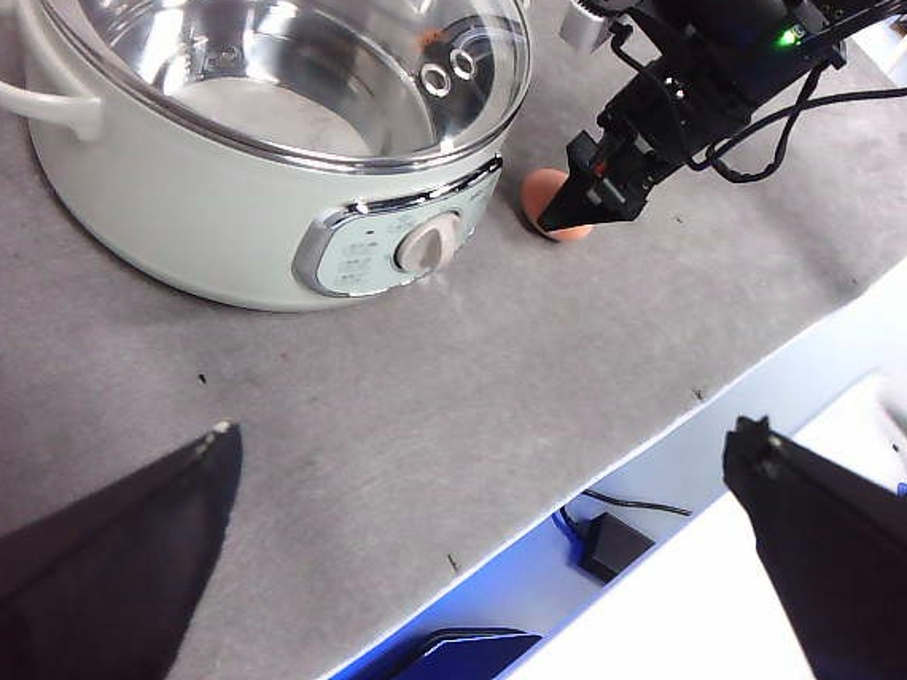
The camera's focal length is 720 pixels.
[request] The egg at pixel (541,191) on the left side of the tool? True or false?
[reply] false
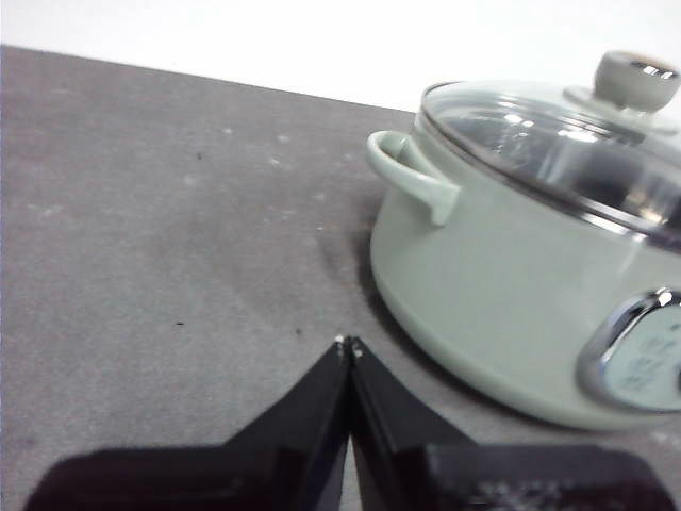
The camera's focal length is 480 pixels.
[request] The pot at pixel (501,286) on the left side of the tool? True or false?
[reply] false
